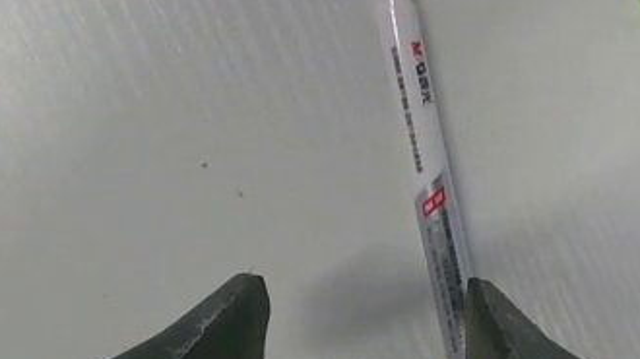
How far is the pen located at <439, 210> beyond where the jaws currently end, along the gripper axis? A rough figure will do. The pen located at <439, 210>: 4 cm.
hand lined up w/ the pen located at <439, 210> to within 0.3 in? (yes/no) no
